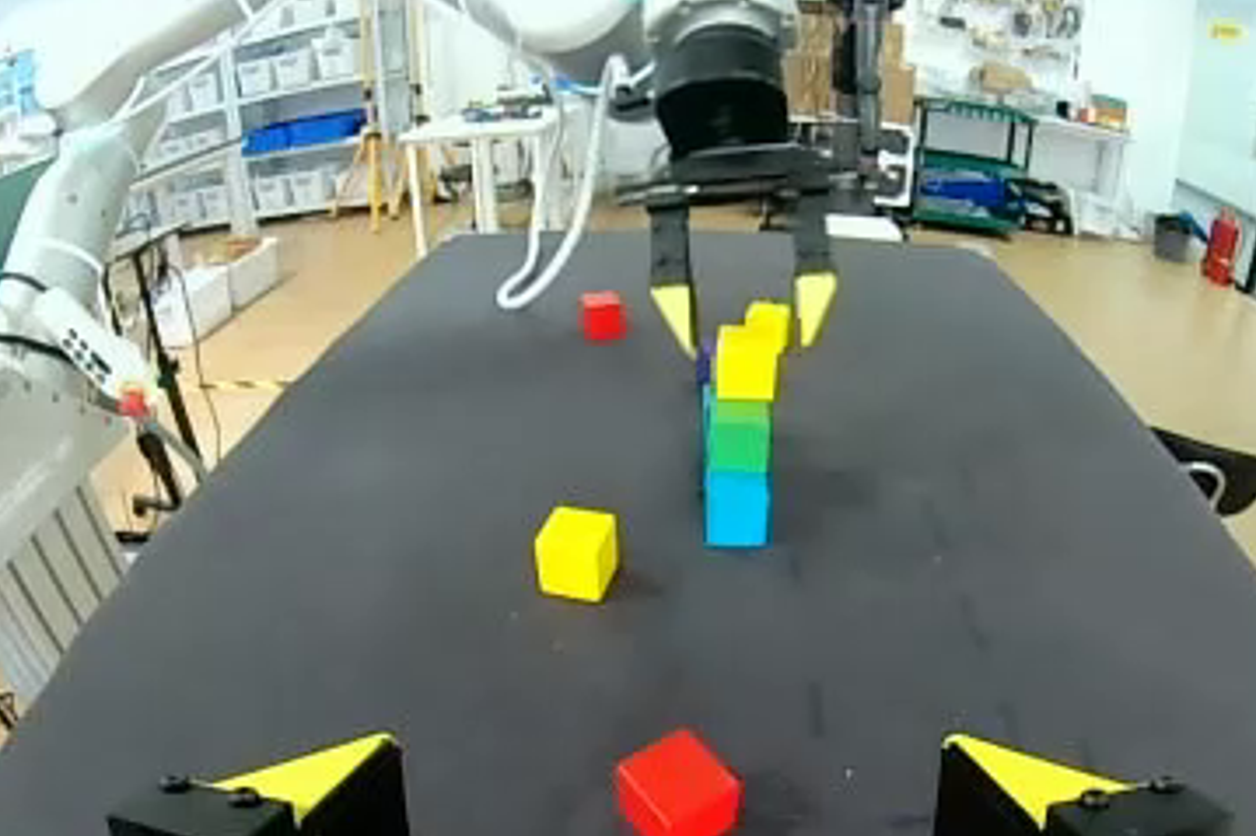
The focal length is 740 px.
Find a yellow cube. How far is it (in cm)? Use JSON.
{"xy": [579, 547], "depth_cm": 33.2}
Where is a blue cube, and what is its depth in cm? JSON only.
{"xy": [732, 494], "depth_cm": 37.1}
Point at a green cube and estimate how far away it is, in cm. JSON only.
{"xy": [732, 424], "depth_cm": 36.8}
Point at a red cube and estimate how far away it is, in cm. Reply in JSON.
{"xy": [680, 792], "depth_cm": 22.7}
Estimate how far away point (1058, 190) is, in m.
4.026
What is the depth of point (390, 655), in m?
0.310
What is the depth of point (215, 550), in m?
0.362
